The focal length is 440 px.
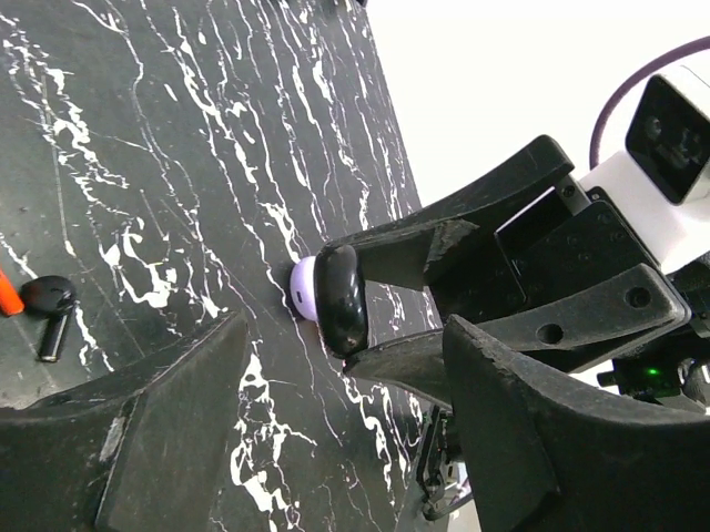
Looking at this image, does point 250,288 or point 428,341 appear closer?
point 428,341

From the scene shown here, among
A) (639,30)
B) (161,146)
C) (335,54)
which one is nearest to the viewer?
(161,146)

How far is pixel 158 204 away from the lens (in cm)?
22.7

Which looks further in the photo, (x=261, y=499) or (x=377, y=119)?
(x=377, y=119)

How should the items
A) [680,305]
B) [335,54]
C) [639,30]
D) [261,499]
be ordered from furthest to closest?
[639,30], [335,54], [261,499], [680,305]

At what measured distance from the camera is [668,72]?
0.169 meters

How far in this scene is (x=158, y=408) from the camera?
0.080 meters

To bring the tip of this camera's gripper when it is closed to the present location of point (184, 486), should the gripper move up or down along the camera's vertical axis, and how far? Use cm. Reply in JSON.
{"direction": "down", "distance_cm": 2.8}

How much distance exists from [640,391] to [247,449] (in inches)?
9.63

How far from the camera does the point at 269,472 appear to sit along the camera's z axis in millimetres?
267

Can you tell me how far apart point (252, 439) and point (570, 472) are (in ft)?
0.748

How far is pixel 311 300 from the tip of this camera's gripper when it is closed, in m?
0.167

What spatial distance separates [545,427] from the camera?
2.74 inches

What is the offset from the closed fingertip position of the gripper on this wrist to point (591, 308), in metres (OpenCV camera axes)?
(0.094, -0.004, 0.014)

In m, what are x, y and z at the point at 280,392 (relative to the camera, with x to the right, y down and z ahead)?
(-0.045, 0.083, 0.292)

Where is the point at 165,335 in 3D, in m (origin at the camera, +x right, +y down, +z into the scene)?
(-0.091, 0.033, 0.217)

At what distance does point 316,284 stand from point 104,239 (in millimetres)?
104

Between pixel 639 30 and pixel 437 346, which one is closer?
pixel 437 346

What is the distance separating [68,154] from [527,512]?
211mm

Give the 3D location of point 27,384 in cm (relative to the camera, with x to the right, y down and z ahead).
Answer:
(-11.8, 4.2, 15.8)

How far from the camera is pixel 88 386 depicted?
0.276 ft

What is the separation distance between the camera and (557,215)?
21.2 centimetres

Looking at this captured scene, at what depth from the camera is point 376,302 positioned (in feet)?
1.528

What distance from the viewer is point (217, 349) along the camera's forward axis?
116 mm

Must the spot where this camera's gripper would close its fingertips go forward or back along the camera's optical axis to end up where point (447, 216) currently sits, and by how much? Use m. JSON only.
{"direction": "forward", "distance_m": 0.054}

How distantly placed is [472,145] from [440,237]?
0.517 m

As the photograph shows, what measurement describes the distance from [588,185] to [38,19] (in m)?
0.260
